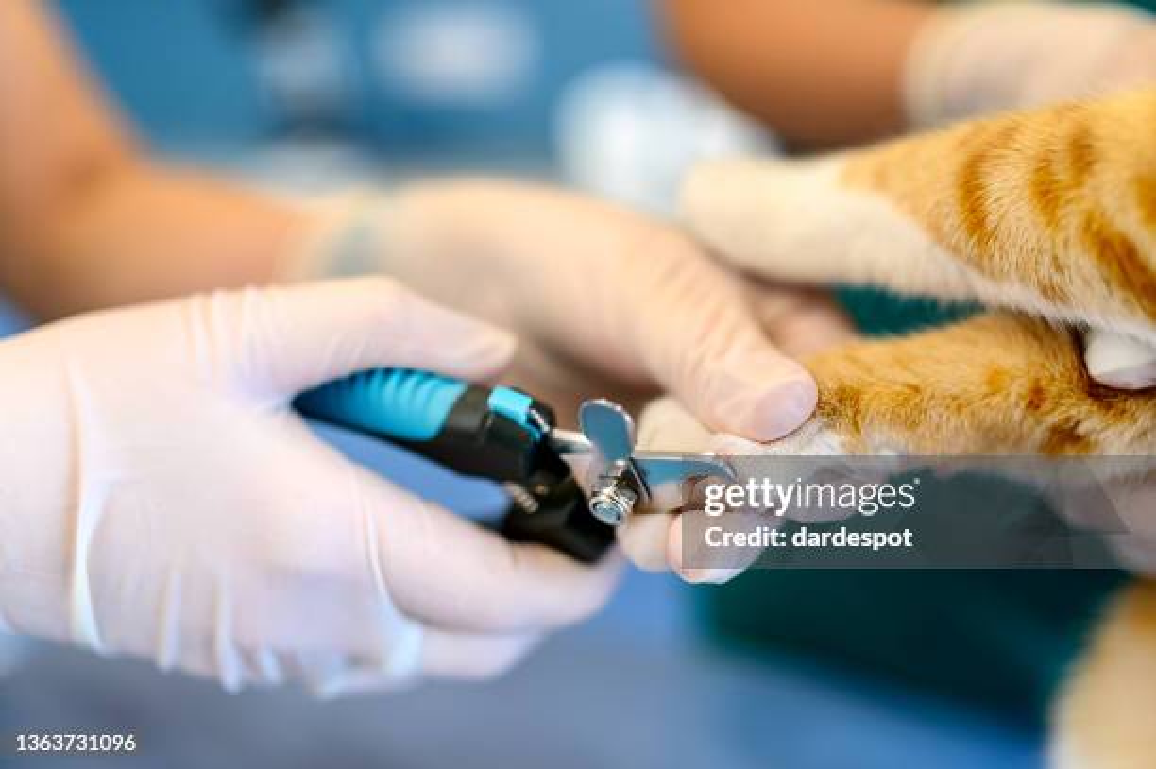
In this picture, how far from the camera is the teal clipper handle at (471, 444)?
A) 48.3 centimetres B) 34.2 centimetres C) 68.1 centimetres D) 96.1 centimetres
B) 34.2 centimetres
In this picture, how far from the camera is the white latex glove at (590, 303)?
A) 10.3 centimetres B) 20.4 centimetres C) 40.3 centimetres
C) 40.3 centimetres
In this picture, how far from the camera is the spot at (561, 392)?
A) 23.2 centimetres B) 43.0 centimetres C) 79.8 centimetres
B) 43.0 centimetres
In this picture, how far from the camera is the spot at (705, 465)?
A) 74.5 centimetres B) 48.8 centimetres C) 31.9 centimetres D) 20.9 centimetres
C) 31.9 centimetres
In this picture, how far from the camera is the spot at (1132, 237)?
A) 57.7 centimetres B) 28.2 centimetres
B) 28.2 centimetres
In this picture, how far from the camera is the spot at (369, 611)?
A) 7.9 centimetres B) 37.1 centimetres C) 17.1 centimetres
B) 37.1 centimetres
